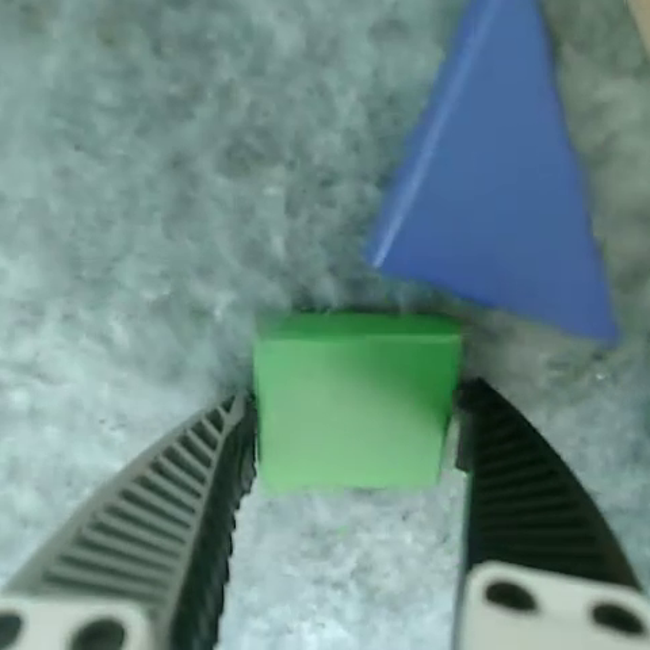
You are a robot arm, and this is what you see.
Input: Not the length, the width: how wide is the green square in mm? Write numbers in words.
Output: Thirty-five millimetres
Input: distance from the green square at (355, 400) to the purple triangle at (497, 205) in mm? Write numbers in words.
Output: Forty-one millimetres
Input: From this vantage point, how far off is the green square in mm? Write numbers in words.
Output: One hundred ten millimetres
